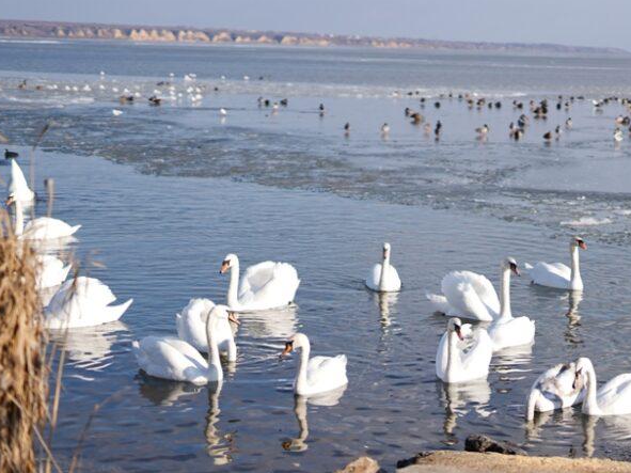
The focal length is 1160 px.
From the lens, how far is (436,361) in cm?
1189

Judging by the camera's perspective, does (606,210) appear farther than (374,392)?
Yes

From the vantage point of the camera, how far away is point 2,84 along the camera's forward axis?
187ft

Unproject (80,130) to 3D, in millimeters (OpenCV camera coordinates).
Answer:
(-6737, -3037, 33969)

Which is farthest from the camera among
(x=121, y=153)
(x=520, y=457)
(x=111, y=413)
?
(x=121, y=153)

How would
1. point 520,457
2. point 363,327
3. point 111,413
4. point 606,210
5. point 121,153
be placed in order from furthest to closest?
point 121,153 → point 606,210 → point 363,327 → point 111,413 → point 520,457

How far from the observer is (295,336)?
11092 millimetres

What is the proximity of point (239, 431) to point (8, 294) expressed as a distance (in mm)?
5027

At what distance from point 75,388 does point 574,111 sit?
42950 mm

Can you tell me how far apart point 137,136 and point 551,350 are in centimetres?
2206

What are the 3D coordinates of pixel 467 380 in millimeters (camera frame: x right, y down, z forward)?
(1505, 1433, 11403)

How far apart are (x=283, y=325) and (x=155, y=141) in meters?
19.1

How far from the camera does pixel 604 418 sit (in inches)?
417

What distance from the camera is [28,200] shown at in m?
22.4

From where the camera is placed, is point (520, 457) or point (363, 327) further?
point (363, 327)

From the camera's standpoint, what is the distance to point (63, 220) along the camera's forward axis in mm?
19893

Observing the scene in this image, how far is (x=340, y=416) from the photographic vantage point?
10.4m

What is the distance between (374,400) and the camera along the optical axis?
35.7ft

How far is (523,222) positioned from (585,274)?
4.12m

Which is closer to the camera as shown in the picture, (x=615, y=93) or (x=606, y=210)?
(x=606, y=210)

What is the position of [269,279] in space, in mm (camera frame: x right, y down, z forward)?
(-575, 540, 14670)

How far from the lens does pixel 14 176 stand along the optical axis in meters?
20.6

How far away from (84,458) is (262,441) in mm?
1469
